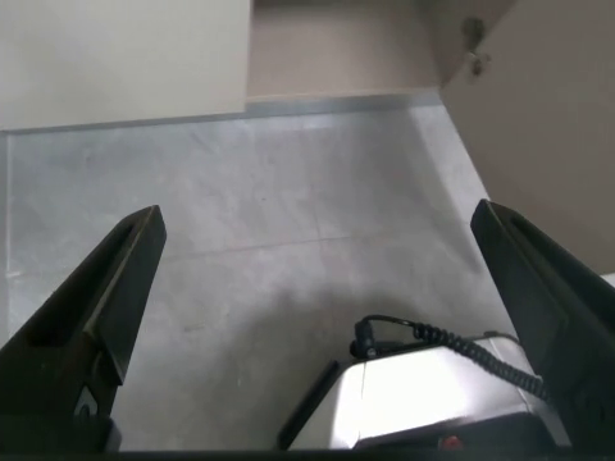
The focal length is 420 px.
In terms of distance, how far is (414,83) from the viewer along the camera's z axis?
0.748 m

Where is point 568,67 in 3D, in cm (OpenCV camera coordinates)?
(32.5, -20.4, 53.5)

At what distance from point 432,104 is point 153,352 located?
0.731 metres

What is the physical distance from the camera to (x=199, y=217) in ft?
2.451

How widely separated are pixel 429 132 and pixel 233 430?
0.684 m

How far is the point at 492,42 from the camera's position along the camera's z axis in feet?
2.072

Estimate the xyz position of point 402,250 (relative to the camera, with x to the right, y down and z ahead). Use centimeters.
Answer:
(18.2, 3.8, 81.0)

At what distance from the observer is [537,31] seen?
560 millimetres

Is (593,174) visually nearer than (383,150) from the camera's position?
Yes

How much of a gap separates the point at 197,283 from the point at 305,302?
7.58 inches

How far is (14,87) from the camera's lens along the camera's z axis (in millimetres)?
520

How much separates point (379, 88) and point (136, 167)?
1.485 feet

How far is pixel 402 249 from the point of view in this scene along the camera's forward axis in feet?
2.661

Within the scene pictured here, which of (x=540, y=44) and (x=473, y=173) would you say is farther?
(x=473, y=173)

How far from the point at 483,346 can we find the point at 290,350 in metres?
0.322

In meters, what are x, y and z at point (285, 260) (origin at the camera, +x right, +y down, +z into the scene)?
(-0.041, 0.055, 0.760)

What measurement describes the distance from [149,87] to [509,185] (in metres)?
0.568

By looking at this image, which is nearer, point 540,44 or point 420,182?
point 540,44

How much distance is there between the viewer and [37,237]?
0.680 meters

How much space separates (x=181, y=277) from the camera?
0.717m

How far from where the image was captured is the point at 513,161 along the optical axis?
2.157ft
